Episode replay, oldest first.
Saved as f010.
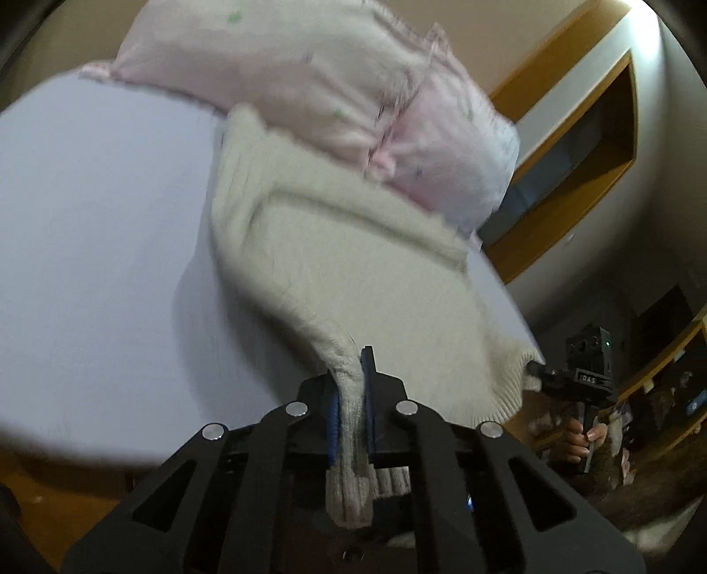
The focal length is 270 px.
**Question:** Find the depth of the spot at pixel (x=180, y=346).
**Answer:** About 5.3 inches

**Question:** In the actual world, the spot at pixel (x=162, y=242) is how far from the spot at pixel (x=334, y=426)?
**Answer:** About 7.0 inches

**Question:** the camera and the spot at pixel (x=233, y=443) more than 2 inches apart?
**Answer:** Yes

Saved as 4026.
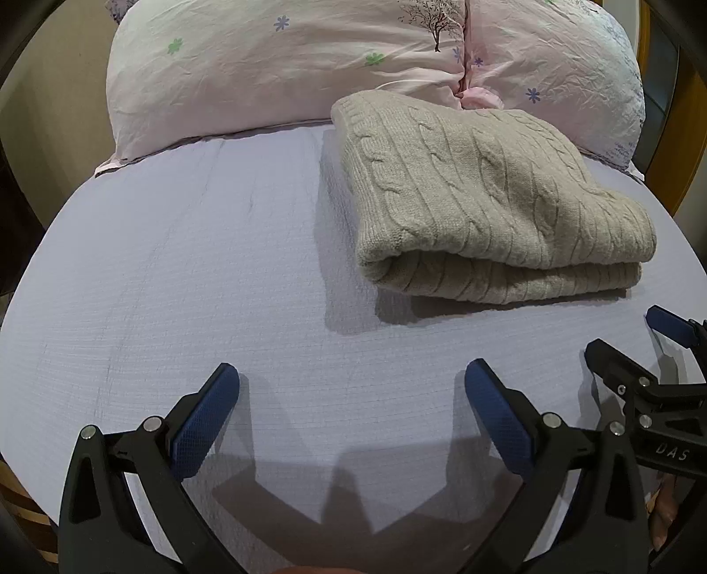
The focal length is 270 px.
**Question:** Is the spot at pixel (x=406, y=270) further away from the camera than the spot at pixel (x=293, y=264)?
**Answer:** No

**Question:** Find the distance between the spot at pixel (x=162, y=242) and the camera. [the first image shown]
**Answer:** About 6.4 inches

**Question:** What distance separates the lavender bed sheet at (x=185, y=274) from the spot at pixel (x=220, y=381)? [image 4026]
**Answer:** About 3.9 inches

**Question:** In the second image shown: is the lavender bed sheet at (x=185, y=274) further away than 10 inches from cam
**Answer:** No

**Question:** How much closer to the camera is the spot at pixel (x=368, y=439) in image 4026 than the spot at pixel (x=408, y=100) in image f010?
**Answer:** 14.9 inches

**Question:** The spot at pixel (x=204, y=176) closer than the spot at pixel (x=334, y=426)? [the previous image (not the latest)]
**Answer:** No

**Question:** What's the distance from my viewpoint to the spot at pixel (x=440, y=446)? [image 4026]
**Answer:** About 4.3 inches

